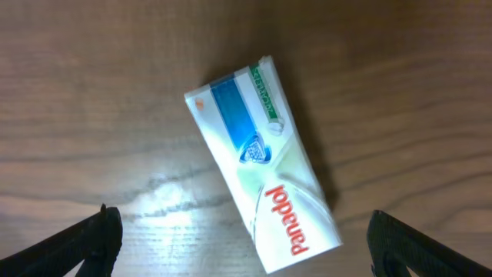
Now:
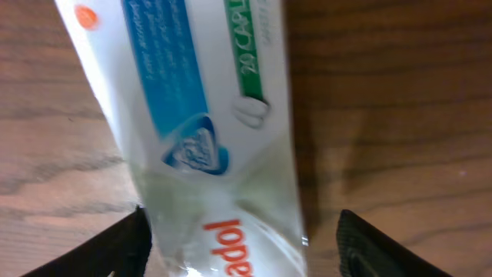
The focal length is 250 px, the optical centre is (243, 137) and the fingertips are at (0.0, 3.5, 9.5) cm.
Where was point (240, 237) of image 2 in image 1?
[285, 196]
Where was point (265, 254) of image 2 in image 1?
[301, 205]
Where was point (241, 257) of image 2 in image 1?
[289, 210]
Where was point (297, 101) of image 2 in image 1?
[304, 123]
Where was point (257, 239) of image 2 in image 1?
[295, 196]
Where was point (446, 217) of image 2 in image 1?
[407, 186]
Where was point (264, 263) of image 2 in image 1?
[302, 212]
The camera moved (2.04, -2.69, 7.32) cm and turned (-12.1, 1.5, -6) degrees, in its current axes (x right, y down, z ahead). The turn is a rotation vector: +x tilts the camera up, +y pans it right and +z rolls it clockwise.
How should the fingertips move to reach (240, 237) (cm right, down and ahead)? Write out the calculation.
Match in image 1: (285, 196)
Lens distortion: small
With the camera's turn undone = (285, 196) rotated by (12.1, -1.5, 6) degrees = (274, 146)
Parallax in y = 146 - 237 = -91 px
Pixels from centre = 146 - 137 = 9 px
Depth = (focal length * move down - pixels from centre * move ahead) / parallax = (250 * (-2.69) - 9 * 7.32) / (-91) = (-672.5 - 65.88) / (-91) = -738.38 / (-91) = 8.1 cm
Right of the camera = (x - centre x) * depth / focal length = (240 - 243) * 8.1 / 250 = -0.1 cm
Down from the camera = (y - centre y) * depth / focal length = (237 - 137) * 8.1 / 250 = 3.2 cm
Offset = (right, down, depth) - fingertips = (-0.1, 3.2, 8.1) - (0.0, 3.5, 9.5) = (-0.1, -0.3, -1.4) cm
Between the fingers? yes
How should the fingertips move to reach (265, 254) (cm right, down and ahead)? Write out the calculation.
Match in image 1: (301, 205)
Lens distortion: small
With the camera's turn undone = (301, 205) rotated by (12.1, -1.5, 6) degrees = (288, 156)
Parallax in y = 156 - 254 = -98 px
Pixels from centre = 156 - 137 = 19 px
Depth = (focal length * move down - pixels from centre * move ahead) / parallax = (250 * (-2.69) - 19 * 7.32) / (-98) = (-672.5 - 139.08) / (-98) = -811.58 / (-98) = 8.3 cm
Right of the camera = (x - centre x) * depth / focal length = (265 - 243) * 8.3 / 250 = 0.7 cm
Down from the camera = (y - centre y) * depth / focal length = (254 - 137) * 8.3 / 250 = 3.9 cm
Offset = (right, down, depth) - fingertips = (0.7, 3.9, 8.3) - (0.0, 3.5, 9.5) = (0.7, 0.4, -1.2) cm
Between the fingers? yes
